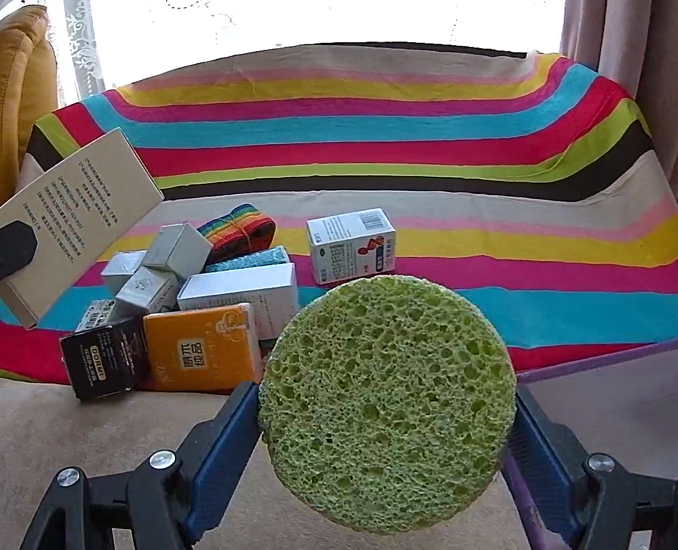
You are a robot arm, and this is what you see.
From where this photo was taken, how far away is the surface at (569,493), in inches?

Its depth is about 2.2 in.

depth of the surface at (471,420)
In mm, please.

Roughly 85 mm.

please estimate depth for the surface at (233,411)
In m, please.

0.092 m, roughly.

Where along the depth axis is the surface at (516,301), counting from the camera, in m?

Roughly 0.267 m from the viewpoint.

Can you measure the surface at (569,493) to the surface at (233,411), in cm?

They're about 8.5 cm apart.

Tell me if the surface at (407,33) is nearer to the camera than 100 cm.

Yep

